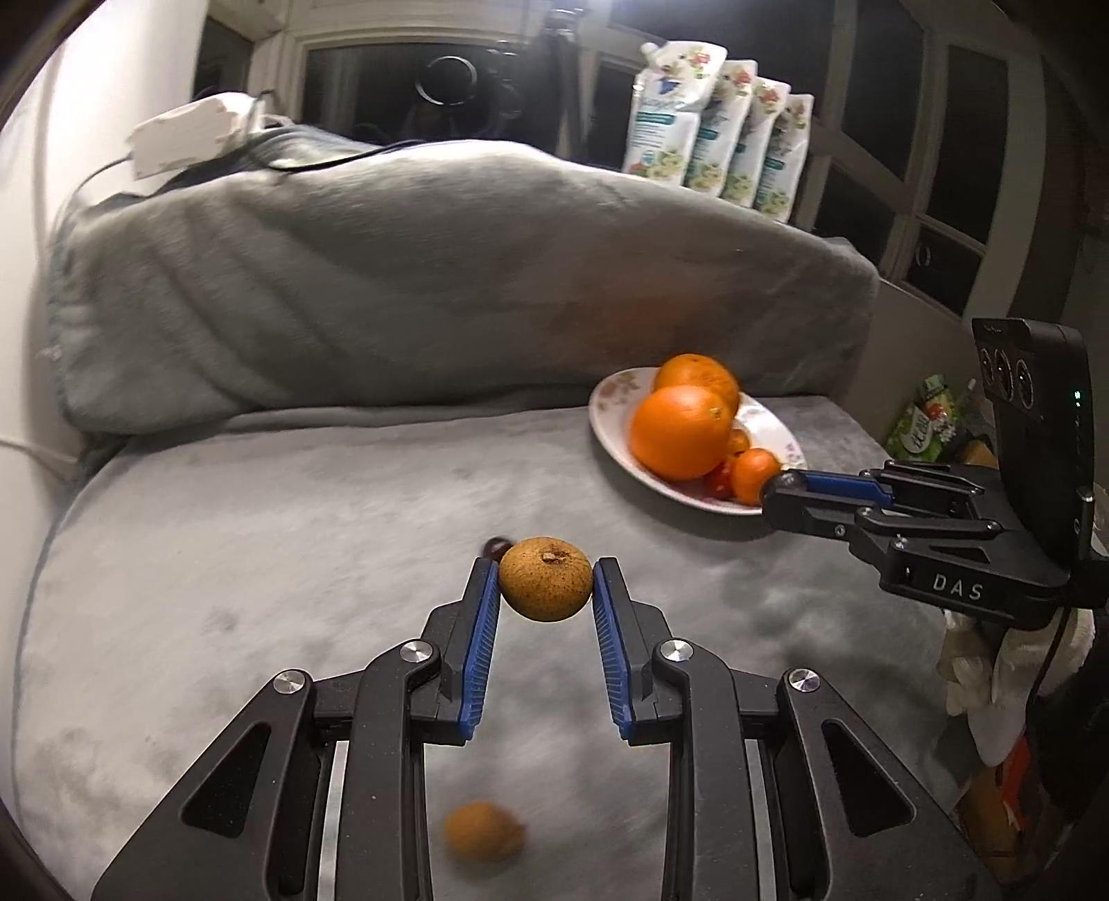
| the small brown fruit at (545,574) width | 25 millimetres |
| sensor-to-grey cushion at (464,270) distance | 251 millimetres |
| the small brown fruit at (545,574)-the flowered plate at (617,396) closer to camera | The small brown fruit |
